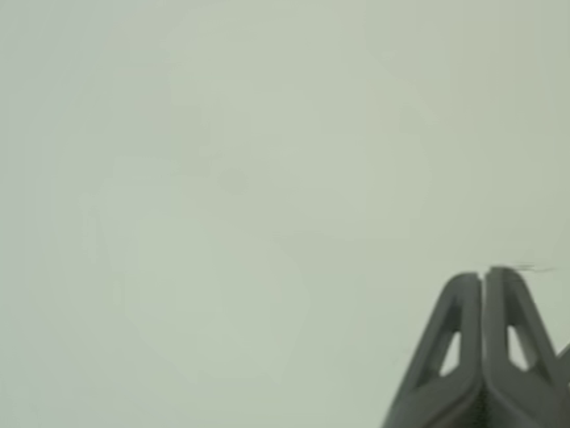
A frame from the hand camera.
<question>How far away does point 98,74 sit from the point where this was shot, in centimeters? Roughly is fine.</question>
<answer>62 cm.</answer>
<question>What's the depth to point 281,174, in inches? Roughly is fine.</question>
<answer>26 in.</answer>
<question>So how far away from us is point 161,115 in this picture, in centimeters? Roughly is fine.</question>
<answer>64 cm.</answer>
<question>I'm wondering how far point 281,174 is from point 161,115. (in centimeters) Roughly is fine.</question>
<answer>12 cm.</answer>
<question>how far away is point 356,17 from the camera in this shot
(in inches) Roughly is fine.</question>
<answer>22 in.</answer>
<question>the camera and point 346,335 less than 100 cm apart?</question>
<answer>Yep.</answer>
